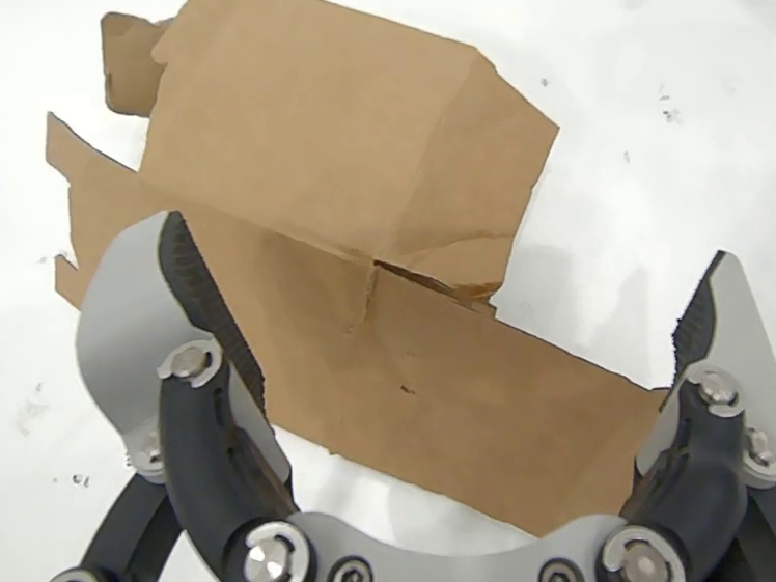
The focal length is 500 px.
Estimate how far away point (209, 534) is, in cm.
6.5
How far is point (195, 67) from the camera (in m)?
0.160
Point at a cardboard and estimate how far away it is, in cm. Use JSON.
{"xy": [294, 108], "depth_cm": 15.3}
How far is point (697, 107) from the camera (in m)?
0.212
